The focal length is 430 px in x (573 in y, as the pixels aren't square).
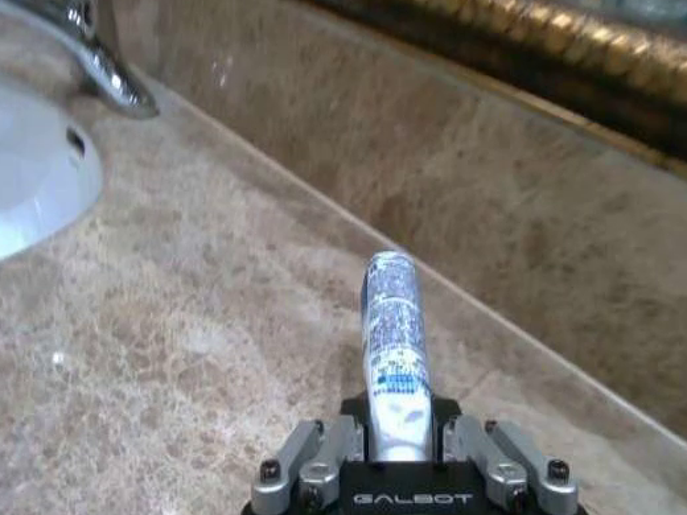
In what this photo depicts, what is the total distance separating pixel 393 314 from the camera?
21.0 cm

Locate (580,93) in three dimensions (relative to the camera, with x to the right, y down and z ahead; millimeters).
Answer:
(157, -81, 273)

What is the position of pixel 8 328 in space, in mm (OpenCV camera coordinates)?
(-187, 30, 253)

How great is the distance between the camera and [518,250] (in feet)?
1.058

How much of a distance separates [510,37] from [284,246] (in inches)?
8.20

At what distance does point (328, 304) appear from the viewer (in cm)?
31.9

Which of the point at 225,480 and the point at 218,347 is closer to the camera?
the point at 225,480

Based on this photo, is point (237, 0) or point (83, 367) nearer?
point (83, 367)

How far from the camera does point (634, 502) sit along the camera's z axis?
9.27 inches

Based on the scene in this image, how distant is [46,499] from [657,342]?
350mm

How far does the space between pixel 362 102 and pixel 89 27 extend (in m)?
0.317

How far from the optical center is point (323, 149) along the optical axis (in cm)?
42.7

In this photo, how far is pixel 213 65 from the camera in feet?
1.654

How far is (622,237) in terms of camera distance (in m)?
0.275

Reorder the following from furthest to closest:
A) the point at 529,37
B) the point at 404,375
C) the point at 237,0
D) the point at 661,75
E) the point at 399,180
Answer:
the point at 237,0 > the point at 399,180 > the point at 529,37 > the point at 661,75 > the point at 404,375

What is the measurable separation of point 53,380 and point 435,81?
11.49 inches

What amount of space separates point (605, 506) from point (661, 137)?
0.560ft

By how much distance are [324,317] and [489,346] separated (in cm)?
12.5

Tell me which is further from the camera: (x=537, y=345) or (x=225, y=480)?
(x=537, y=345)

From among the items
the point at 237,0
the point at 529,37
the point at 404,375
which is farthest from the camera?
the point at 237,0

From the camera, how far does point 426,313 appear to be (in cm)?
33.2

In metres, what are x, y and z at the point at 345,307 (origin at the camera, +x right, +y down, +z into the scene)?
(0.002, 0.028, 0.321)

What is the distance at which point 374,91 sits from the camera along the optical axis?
1.239ft
